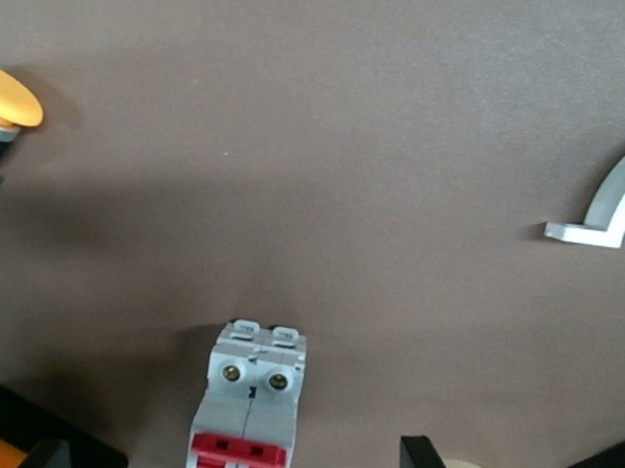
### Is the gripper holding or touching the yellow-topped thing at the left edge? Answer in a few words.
No, it isn't touching it.

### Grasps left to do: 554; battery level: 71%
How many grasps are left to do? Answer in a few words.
554 grasps

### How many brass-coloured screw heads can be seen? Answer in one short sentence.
Two brass-coloured screw heads can be seen.

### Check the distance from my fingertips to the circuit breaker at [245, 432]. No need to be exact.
3 cm.

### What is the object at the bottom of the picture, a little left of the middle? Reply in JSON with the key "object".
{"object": "circuit breaker"}

